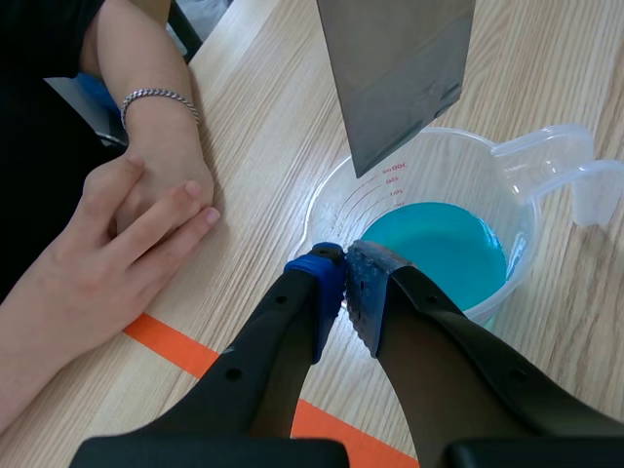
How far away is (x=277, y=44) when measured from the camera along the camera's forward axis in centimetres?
38.9

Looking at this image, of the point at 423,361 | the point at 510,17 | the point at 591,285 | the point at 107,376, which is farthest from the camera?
the point at 510,17

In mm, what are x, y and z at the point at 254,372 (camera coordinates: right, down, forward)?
(-11, 23, 67)

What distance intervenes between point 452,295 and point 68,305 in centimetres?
24.5

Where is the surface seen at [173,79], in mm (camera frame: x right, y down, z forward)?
(-134, -153, 360)

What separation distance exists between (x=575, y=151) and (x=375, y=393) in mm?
151

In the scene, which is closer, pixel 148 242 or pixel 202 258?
pixel 148 242

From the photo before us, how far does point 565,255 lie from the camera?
0.21 meters

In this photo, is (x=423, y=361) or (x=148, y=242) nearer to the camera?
(x=423, y=361)

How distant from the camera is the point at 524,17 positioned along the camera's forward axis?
0.29 meters

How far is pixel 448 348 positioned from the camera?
7.5cm

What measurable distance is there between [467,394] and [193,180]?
0.26 m

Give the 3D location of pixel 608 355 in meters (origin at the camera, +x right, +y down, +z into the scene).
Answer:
(0.141, 0.055, 0.182)

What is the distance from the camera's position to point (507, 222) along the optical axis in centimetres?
17.1

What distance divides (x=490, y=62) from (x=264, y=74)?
0.20 m

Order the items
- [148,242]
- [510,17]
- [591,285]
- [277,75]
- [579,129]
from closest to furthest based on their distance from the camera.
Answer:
[579,129]
[591,285]
[148,242]
[510,17]
[277,75]

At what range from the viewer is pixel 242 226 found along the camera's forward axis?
0.977 ft

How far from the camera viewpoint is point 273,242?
0.922ft

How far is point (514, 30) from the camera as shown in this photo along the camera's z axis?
292mm

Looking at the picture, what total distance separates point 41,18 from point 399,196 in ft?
1.34

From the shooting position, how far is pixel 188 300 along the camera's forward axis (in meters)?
0.28

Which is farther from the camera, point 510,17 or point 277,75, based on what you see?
point 277,75

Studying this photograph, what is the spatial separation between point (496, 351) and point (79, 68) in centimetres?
52.7
